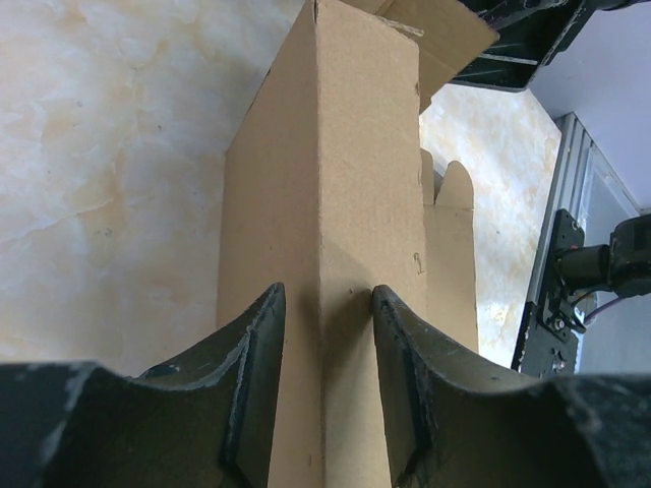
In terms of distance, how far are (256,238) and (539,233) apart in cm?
49.8

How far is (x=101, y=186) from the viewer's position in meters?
0.264

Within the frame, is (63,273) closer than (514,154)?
Yes

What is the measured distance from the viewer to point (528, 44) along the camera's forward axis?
239 mm

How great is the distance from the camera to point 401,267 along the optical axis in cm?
16.0

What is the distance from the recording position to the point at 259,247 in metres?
0.206

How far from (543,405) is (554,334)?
580 mm

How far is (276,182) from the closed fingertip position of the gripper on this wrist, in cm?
6.9

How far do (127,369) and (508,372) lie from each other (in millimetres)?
252

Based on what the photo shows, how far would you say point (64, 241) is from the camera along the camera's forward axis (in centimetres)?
24.7

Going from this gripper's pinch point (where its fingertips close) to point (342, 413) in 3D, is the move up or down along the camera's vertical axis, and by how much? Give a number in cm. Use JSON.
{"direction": "down", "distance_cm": 3.8}

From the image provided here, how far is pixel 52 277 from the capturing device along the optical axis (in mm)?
240

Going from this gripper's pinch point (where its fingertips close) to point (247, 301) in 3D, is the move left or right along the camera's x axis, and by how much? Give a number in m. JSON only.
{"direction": "left", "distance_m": 0.046}

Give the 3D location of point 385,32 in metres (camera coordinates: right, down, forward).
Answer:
(0.025, -0.096, 0.179)

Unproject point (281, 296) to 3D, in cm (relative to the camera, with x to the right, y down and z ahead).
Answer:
(-1.7, 1.8, 13.7)

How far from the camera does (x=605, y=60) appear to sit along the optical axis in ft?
2.053

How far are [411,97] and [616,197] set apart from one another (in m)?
0.760

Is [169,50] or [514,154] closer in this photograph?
[169,50]

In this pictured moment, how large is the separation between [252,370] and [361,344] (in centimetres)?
6.2

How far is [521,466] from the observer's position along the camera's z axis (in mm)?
42

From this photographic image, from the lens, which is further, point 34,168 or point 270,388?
point 34,168

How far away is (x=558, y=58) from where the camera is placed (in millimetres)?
649

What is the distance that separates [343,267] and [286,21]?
1.065 feet

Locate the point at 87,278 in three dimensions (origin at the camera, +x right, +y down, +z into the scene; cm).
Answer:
(-15.4, 2.1, 25.1)

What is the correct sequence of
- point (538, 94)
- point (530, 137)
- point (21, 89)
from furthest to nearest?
point (538, 94) > point (530, 137) > point (21, 89)

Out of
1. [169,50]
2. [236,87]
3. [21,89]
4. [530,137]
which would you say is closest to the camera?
[21,89]

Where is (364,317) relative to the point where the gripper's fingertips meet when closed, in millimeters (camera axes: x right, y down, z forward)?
(12, 8, -2)
